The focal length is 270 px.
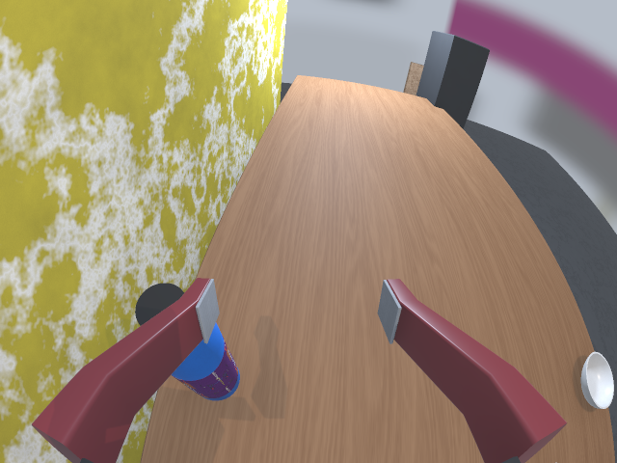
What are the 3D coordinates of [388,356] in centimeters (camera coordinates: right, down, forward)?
(8.5, 13.1, 25.3)

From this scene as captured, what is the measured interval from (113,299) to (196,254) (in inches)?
9.36

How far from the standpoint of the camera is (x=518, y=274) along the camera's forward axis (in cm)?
34.9

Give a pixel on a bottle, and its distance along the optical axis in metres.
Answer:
(204, 360), 0.139 metres

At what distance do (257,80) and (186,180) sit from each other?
47.2 cm

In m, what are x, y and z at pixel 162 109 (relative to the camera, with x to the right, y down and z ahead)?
(-0.179, -0.149, 0.273)

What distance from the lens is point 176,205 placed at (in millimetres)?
364

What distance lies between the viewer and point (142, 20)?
0.176 metres

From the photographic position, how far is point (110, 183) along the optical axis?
208 mm

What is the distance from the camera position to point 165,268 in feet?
1.138

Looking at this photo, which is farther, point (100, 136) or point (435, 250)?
point (435, 250)

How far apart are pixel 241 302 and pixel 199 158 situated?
264 millimetres

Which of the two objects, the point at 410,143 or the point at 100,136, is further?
the point at 410,143

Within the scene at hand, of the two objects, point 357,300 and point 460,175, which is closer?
point 357,300

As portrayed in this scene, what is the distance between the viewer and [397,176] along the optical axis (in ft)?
1.651

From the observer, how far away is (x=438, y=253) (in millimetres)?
366

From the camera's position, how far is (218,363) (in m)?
0.153

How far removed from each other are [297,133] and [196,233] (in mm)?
319
